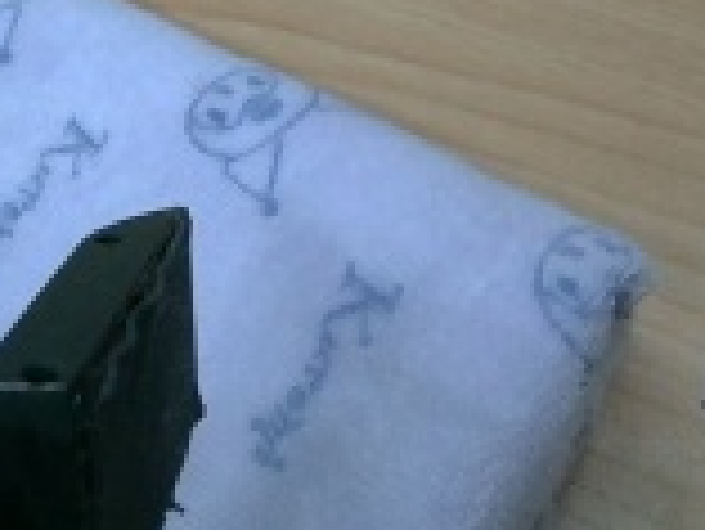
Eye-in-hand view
ok so the spot at column 78, row 199 and the spot at column 29, row 366, which one is further away from the camera in this shot
Options: the spot at column 78, row 199 | the spot at column 29, row 366
the spot at column 78, row 199
From where this photo was taken, how far away is the spot at column 518, row 375?
Options: 0.165 meters | 0.111 meters
0.111 meters
Check whether the distance from the camera to the spot at column 168, row 325 exceeds 0.17 meters.
Options: Yes | No
No
Distance to the spot at column 496, row 15 exceeds distance to the spot at column 231, row 325 by how much?
Options: 0.032 meters | 0.018 meters | 0.055 meters | 0.095 meters
0.055 meters
Would you say the spot at column 204, row 406 lies more than 0.09 meters from where the camera is?
Options: Yes | No
Yes
